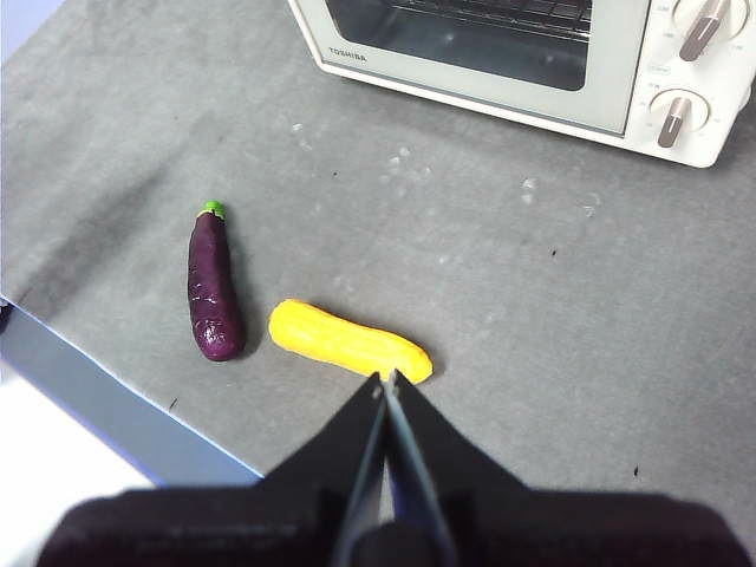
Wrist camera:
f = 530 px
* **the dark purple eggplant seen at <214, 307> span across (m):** 0.034
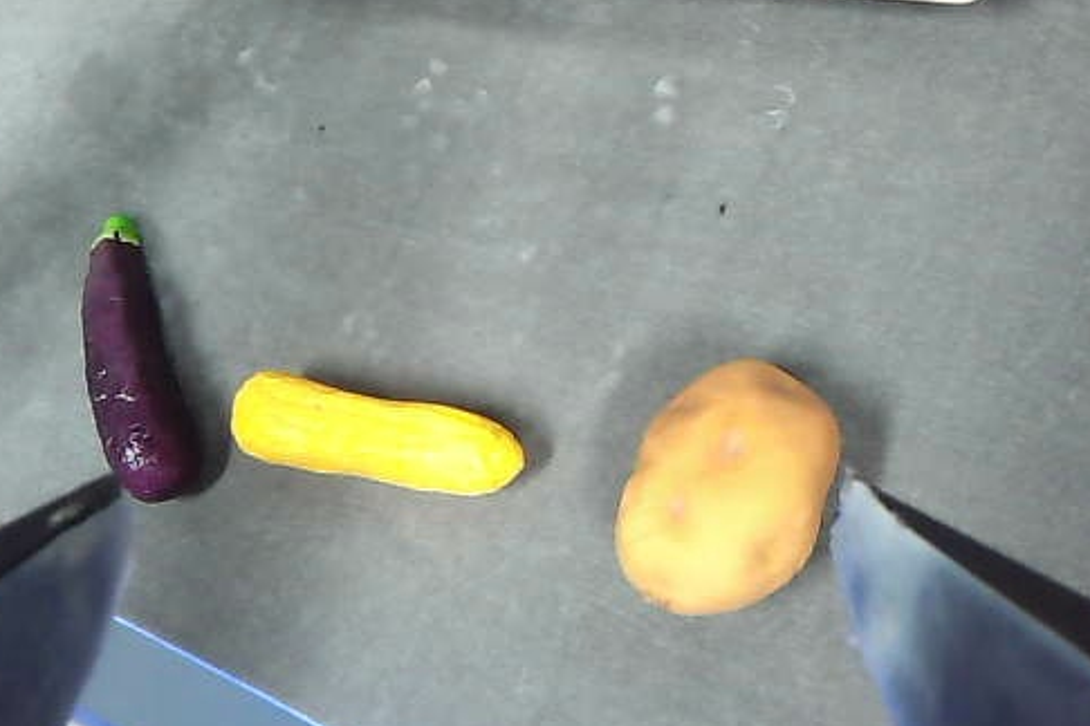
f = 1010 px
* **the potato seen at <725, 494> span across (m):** 0.062
